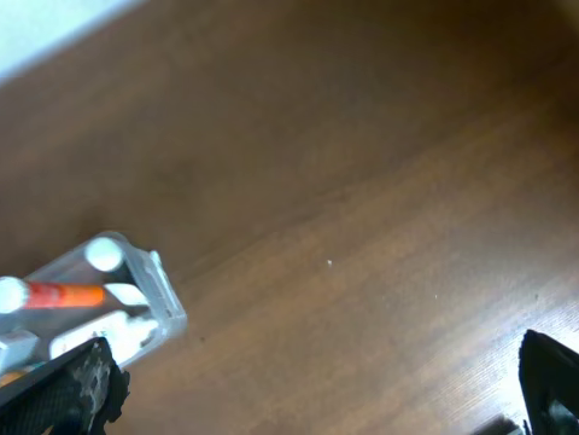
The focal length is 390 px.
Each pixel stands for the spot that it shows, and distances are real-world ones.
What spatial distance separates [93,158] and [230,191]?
7.92 inches

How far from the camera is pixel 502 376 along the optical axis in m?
0.442

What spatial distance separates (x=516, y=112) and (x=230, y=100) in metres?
0.376

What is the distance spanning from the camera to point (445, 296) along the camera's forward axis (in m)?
0.464

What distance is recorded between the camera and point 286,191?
1.662 ft

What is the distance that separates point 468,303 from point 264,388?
264 millimetres

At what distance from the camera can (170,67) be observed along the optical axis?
1.822ft

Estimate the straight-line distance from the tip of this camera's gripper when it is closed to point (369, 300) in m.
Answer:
0.395

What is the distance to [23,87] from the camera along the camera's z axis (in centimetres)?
57.6

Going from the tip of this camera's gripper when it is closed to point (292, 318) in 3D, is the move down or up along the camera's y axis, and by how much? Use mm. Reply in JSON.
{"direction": "down", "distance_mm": 89}

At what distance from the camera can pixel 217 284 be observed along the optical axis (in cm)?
49.6

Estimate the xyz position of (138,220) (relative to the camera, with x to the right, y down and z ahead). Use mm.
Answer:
(-199, 4, 522)

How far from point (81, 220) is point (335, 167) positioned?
34.7 cm

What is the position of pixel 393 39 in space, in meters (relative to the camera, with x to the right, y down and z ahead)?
(0.143, -0.243, 0.526)

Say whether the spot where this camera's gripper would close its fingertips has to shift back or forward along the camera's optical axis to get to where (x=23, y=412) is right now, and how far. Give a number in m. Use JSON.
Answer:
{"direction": "back", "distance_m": 0.032}

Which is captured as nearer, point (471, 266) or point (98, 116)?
point (471, 266)

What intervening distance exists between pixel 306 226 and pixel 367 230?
7.6 centimetres

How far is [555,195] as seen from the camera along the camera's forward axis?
1.538 feet

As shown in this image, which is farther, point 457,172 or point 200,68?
point 200,68

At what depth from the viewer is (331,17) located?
21.34 inches

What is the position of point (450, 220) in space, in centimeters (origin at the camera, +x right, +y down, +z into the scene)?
(20.0, 0.4, 47.8)

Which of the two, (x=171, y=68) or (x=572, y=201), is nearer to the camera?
(x=572, y=201)

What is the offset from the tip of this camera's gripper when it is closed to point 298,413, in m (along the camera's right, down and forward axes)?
(0.008, 0.197, 0.366)

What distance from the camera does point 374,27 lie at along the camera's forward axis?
1.747 feet

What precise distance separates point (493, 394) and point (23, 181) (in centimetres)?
66.4
